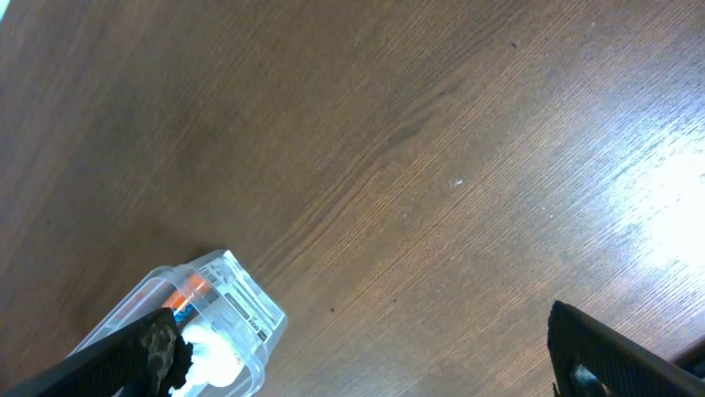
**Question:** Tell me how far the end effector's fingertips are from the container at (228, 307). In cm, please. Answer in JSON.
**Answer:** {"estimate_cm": 26.6}

